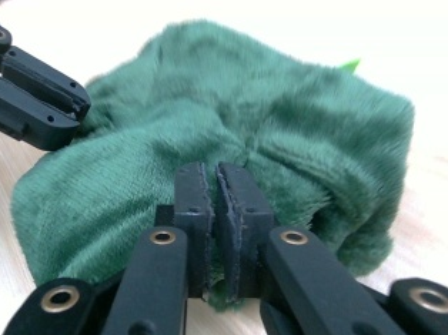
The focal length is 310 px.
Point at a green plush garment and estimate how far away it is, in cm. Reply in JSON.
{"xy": [213, 100], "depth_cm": 11.9}
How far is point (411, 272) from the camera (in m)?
0.13
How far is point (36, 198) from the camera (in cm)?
10.3
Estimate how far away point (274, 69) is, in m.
0.12
